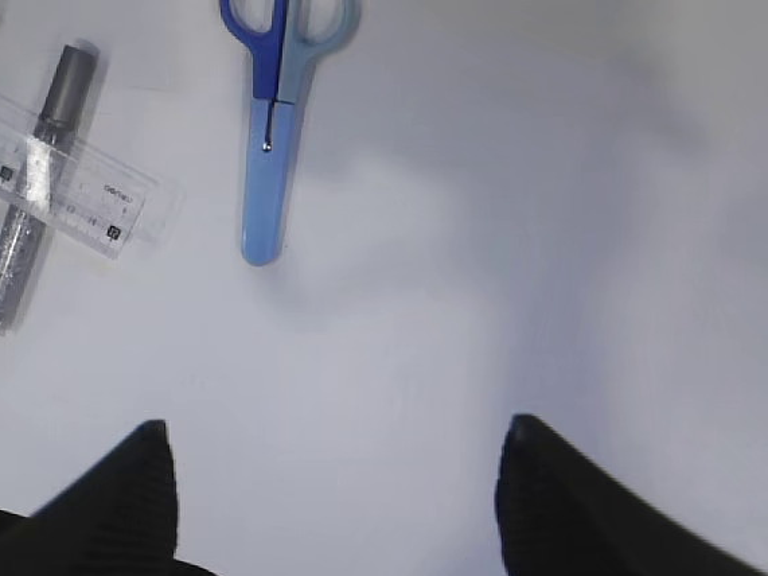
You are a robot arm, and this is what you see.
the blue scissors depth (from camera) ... 0.268 m.
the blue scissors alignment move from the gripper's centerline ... Left 0.016 m / up 0.051 m.
